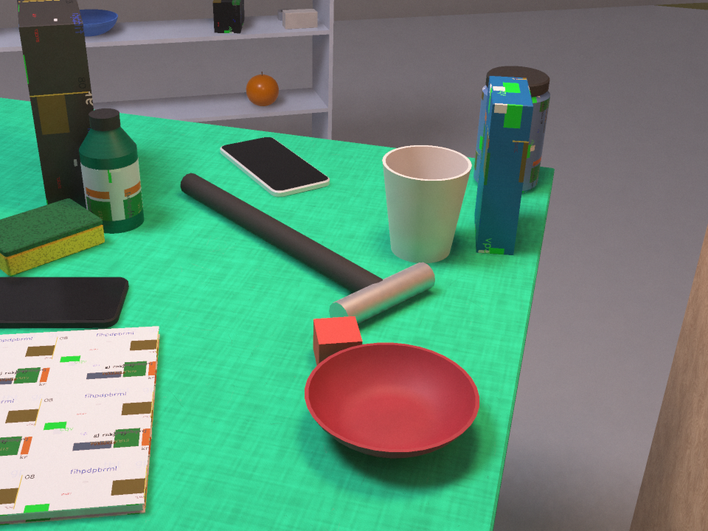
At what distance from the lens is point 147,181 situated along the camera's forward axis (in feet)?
3.427

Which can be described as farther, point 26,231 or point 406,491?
point 26,231

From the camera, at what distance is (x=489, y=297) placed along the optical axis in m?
0.841

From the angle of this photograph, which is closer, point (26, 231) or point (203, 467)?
point (203, 467)

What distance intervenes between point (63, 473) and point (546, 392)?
4.783 ft

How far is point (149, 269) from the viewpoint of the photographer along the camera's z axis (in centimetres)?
86.8

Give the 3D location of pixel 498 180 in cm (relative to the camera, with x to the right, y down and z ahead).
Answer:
(14.2, -8.4, 87.3)

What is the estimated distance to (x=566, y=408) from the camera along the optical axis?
187.9 cm

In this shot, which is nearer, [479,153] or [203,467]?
[203,467]

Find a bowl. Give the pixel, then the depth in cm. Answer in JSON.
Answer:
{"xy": [391, 399], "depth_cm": 69.7}

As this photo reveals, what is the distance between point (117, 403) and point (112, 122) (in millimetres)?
332

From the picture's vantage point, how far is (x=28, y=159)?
1088 millimetres

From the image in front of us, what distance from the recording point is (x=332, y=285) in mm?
852

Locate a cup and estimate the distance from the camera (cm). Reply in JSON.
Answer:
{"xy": [424, 200], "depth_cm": 84.8}

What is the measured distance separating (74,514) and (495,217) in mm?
496

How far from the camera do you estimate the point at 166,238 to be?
0.923 meters

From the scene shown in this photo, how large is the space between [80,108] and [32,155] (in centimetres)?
22.0

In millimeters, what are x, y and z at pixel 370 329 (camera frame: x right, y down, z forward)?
(15, 57, 789)

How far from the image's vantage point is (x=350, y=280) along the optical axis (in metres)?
0.825
